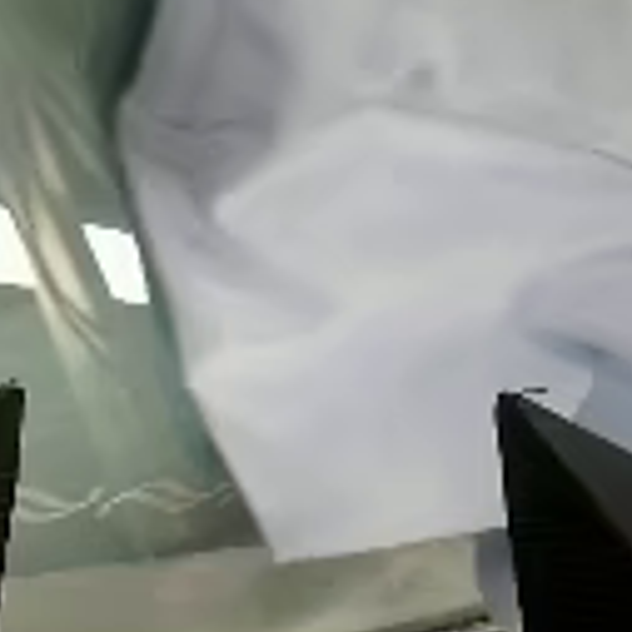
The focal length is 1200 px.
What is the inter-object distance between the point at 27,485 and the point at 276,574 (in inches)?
4.20

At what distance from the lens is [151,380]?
214mm

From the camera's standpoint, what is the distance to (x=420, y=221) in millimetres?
226

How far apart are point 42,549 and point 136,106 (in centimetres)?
10.0

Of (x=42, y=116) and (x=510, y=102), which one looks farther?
(x=510, y=102)

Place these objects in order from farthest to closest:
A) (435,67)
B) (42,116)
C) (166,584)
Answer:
(166,584) → (435,67) → (42,116)

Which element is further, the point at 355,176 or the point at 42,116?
the point at 355,176

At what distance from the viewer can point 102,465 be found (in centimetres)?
22.3

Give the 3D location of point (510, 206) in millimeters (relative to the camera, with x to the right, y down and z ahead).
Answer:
(39, -22, 241)

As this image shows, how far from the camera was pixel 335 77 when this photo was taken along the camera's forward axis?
190mm

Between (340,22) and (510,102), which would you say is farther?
(510,102)

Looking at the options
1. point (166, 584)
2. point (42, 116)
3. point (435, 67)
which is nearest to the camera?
point (42, 116)

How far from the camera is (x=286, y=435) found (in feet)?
0.77

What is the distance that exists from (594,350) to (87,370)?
4.97 inches

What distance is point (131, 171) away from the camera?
0.17 metres

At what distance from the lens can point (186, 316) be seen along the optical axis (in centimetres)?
20.3

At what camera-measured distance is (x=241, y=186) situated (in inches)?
7.48

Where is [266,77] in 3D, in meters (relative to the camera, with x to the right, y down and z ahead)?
(-0.008, -0.036, 0.181)

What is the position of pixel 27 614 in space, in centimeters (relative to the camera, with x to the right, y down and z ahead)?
(-5.8, 6.0, 24.2)

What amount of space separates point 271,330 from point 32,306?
4.8 centimetres

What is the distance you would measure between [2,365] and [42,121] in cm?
4.6

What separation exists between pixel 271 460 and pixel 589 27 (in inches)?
4.10

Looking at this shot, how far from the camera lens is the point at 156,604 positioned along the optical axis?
10.79 inches
